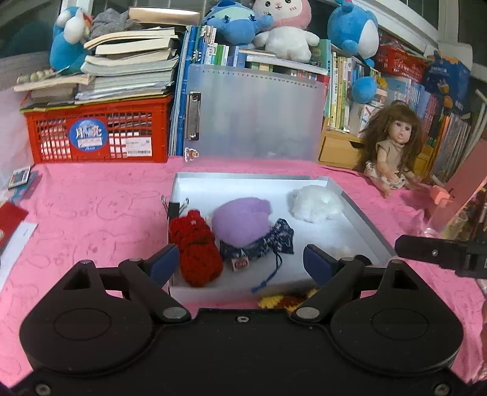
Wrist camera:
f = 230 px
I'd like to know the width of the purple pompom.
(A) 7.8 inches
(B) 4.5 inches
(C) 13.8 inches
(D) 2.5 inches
(D)
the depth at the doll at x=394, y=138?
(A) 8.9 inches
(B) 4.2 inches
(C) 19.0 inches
(C)
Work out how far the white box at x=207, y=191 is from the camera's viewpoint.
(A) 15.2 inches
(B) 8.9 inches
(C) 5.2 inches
(A)
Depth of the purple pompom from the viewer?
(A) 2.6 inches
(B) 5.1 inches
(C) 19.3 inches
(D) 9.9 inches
(D)
